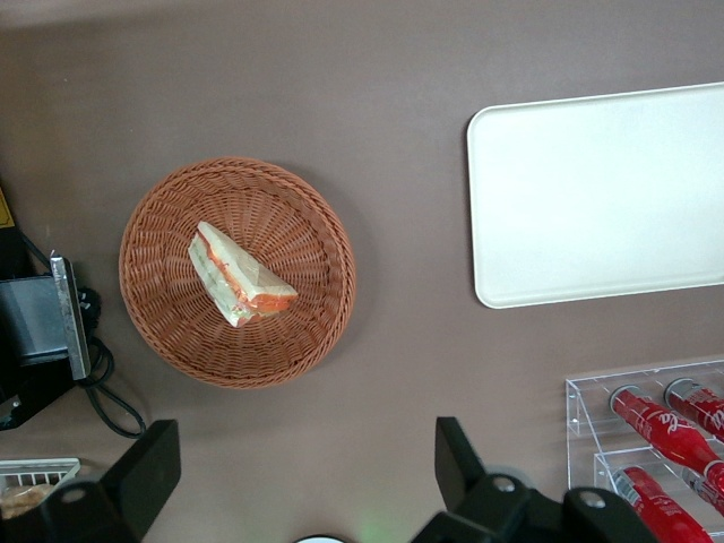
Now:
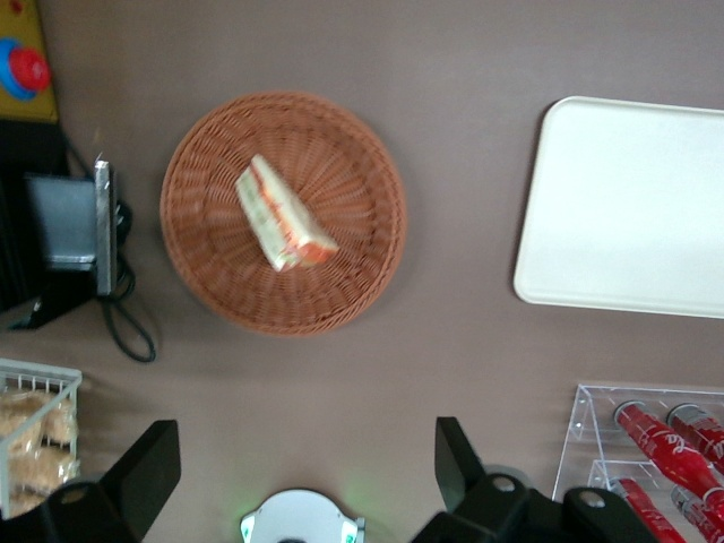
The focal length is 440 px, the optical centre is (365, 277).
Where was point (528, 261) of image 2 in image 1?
[486, 269]
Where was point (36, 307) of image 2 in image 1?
[15, 405]
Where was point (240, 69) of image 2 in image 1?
[173, 145]
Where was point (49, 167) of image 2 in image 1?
[12, 270]
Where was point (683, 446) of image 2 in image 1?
[677, 423]
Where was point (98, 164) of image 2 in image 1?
[53, 259]
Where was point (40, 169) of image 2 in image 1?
[4, 273]
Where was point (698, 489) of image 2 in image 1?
[698, 465]
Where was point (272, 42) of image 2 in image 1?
[197, 115]
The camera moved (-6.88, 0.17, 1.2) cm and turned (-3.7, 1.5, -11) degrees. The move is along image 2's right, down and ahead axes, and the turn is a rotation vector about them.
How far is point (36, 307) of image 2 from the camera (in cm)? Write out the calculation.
In image 1: (15, 405)
Lens distortion: small
With the camera's turn undone = (15, 405) rotated by (3.7, -1.5, 11) degrees = (-16, 307)
Shift in x = -16 - 36 = -52 px
Pixels from centre = -16 - 365 = -381 px
Depth = (focal length · move right - pixels from centre · move ahead) / shift = (440 · (-6.88) - (-381) · 1.2) / (-52) = (-3027.2 - (-457.2)) / (-52) = -2570 / (-52) = 49.4 cm
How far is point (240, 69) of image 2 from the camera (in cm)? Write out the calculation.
In image 1: (173, 145)
Lens distortion: small
With the camera's turn undone = (173, 145) rotated by (3.7, -1.5, 11) degrees = (187, 75)
Shift in x = 187 - 240 = -53 px
Pixels from centre = 187 - 365 = -178 px
Depth = (focal length · move right - pixels from centre · move ahead) / shift = (440 · (-6.88) - (-178) · 1.2) / (-53) = (-3027.2 - (-213.6)) / (-53) = -2813.6 / (-53) = 53.1 cm
